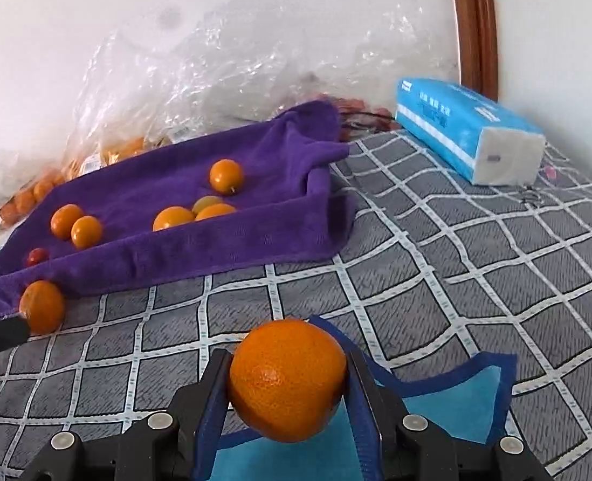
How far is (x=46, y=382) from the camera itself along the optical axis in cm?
15.3

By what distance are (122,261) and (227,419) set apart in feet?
0.436

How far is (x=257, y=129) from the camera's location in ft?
1.200

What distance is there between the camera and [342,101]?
424mm

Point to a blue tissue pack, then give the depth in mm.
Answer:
(465, 133), 240 mm

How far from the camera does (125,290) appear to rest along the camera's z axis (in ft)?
0.708

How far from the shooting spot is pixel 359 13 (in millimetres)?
445

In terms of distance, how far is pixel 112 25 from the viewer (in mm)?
397

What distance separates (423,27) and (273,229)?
1.291 ft

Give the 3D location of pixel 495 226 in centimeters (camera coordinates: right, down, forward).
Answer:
(13.4, -1.2, 19.5)

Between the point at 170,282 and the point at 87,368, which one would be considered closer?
the point at 87,368

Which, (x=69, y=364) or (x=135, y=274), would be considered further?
(x=135, y=274)

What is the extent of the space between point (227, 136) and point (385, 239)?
0.809 feet

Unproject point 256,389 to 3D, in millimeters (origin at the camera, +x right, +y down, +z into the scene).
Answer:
(-12, 45, 93)

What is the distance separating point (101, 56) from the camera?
0.359 meters

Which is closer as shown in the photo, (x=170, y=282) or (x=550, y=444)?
(x=550, y=444)

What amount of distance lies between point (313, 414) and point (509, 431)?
3.16 inches

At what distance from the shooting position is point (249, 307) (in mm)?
182
